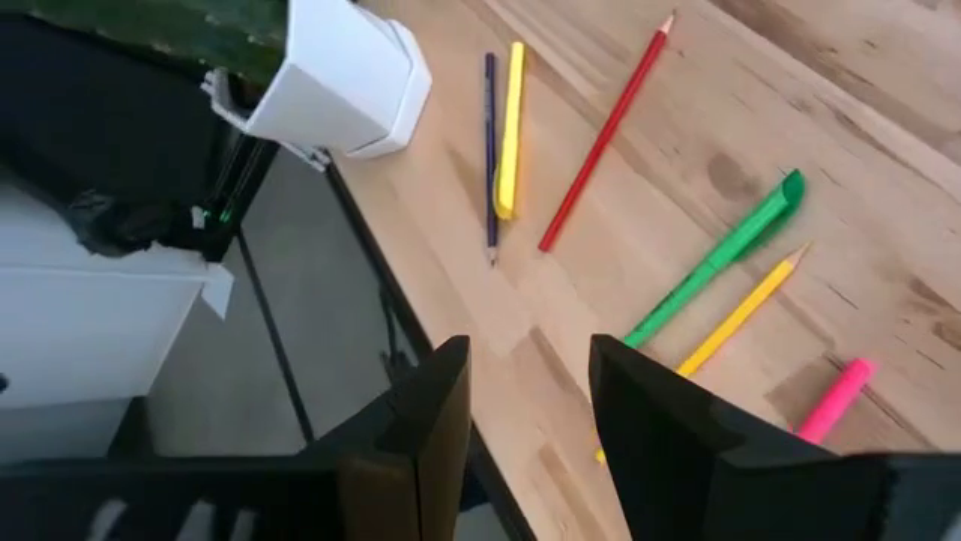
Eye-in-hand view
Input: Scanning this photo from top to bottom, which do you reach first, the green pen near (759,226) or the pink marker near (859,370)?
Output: the green pen
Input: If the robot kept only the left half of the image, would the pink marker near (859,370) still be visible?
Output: no
